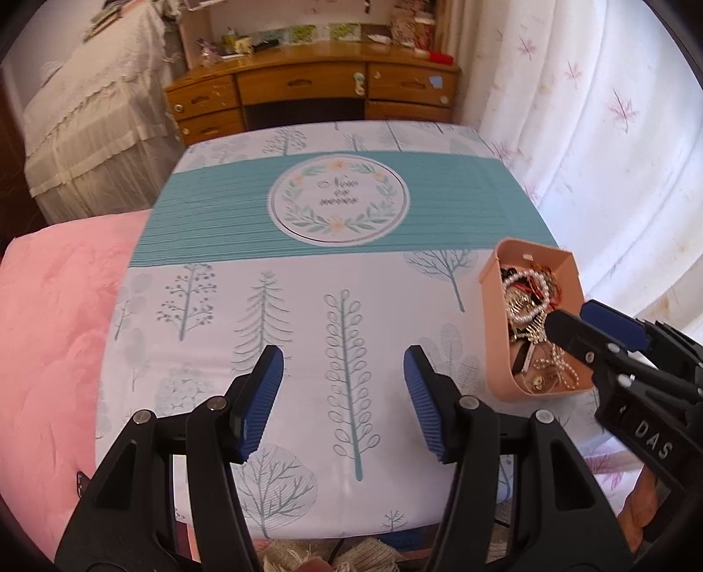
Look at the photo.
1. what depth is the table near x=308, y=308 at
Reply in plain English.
10.9 in, roughly.
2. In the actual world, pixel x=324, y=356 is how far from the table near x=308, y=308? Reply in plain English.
Straight line: 2.1 in.
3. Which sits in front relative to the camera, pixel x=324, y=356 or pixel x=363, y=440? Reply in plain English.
Pixel x=363, y=440 is nearer.
